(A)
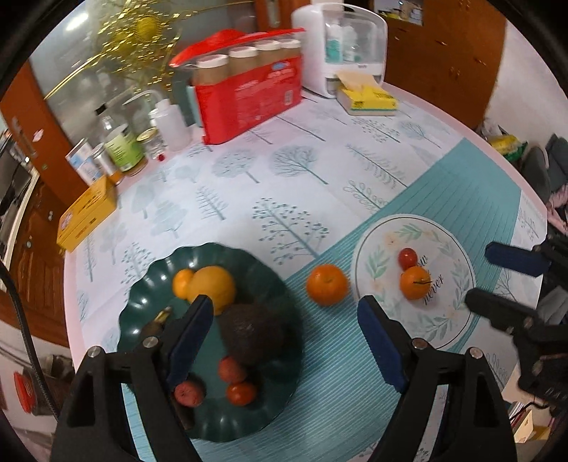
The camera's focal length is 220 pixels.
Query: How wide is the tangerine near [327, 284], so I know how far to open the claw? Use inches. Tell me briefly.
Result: I'd estimate 1.8 in.
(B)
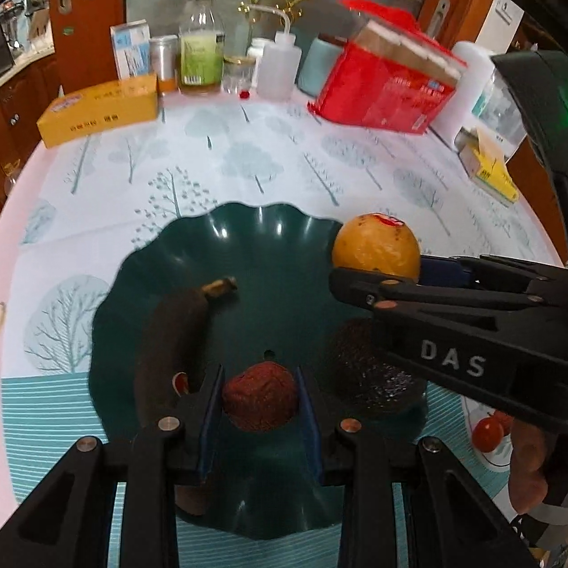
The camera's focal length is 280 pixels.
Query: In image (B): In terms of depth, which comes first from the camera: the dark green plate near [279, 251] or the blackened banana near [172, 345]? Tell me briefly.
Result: Pretty sure it's the blackened banana.
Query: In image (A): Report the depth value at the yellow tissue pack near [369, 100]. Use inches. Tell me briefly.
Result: Roughly 16.1 in.
